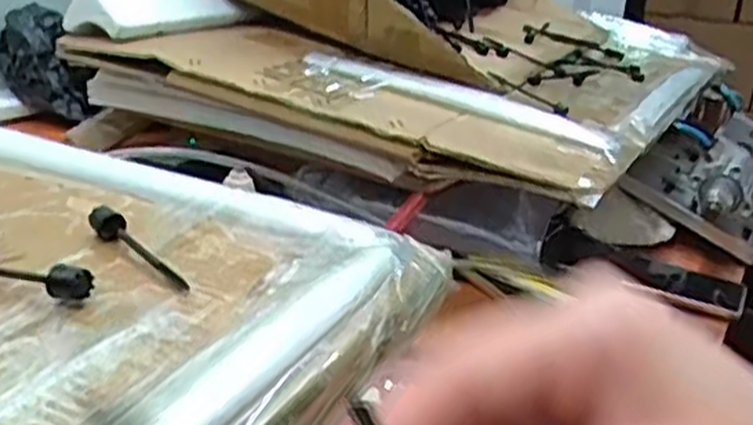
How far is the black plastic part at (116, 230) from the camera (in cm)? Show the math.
Edges: (89, 222), (188, 284)
True span ~ 5.8 cm
Apparent span = sqrt((188 - 89)**2 + (284 - 222)**2) = 117 px
Focal length ~ 800 px
Depth = focal length * true span / apparent span = 800 * 5.8 / 117 = 39.7 cm
